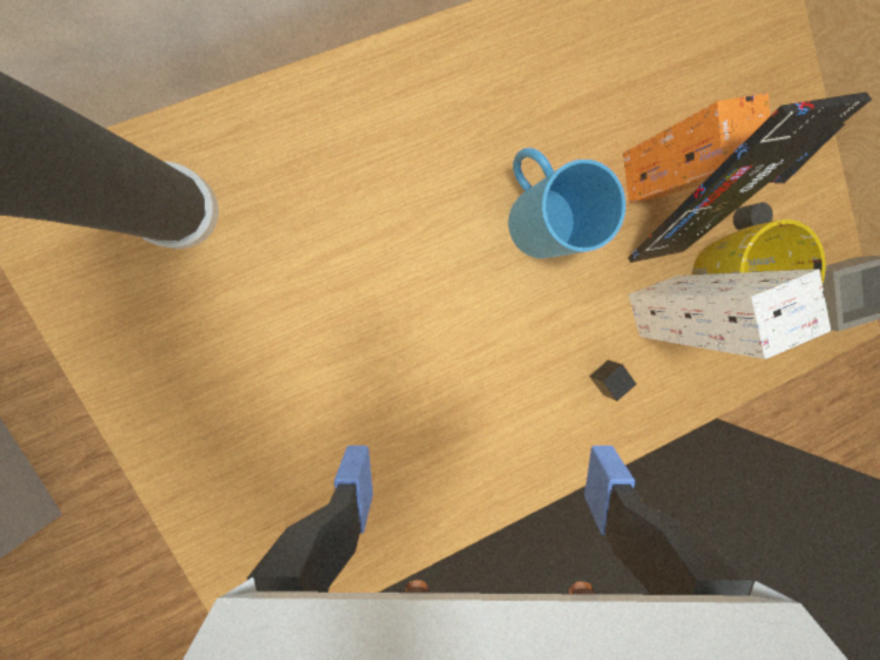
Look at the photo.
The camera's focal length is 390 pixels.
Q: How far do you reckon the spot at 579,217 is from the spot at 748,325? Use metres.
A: 0.22
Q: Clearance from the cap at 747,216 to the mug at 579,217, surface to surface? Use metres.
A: 0.24
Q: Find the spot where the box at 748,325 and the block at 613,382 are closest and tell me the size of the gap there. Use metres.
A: 0.06
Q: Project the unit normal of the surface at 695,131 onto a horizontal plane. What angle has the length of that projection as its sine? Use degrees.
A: 90
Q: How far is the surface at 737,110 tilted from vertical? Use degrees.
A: 90
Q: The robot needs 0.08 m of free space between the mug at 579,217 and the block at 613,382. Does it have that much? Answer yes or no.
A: Yes.
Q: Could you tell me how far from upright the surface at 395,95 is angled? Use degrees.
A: 90
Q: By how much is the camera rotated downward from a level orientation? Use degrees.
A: 79
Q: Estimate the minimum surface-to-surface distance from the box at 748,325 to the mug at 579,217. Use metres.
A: 0.11
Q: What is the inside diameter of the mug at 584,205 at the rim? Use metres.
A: 0.09
